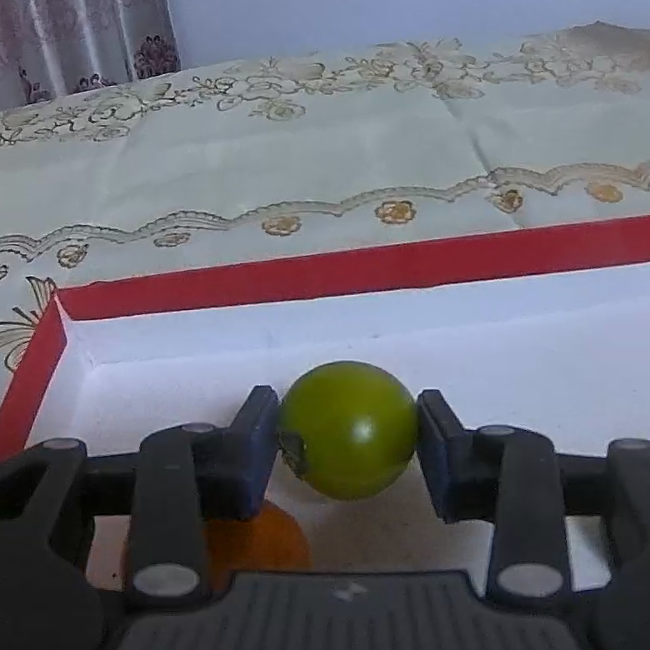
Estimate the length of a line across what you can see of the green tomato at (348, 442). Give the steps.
True size ≈ 3.4 cm
Endpoints: (348, 361), (348, 501)
Size in the image = 501 - 361 = 140 px
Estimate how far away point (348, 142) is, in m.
0.353
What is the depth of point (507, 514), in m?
0.076
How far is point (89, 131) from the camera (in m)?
0.406
